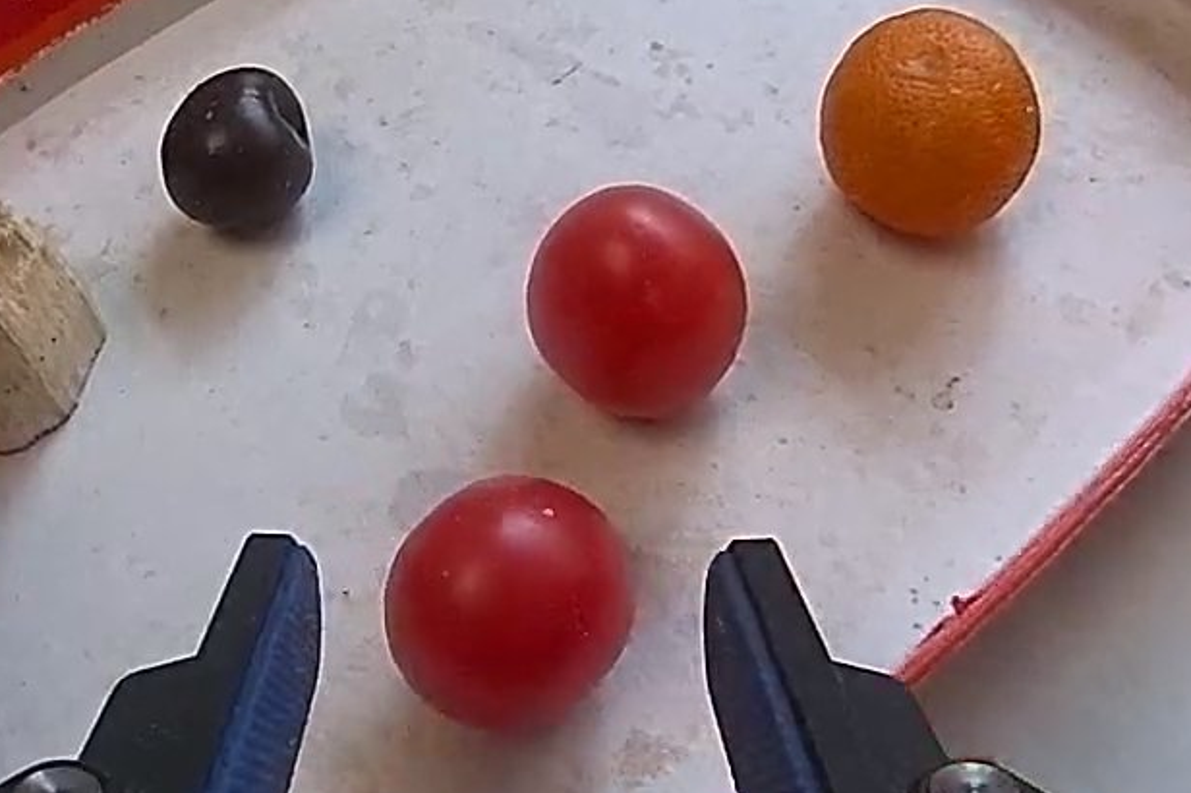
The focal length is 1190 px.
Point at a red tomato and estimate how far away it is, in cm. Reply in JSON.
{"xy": [509, 592], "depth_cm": 13.2}
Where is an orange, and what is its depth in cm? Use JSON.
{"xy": [929, 122], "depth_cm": 16.4}
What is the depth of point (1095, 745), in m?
0.134
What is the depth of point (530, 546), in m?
0.134
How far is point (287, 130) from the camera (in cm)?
19.6
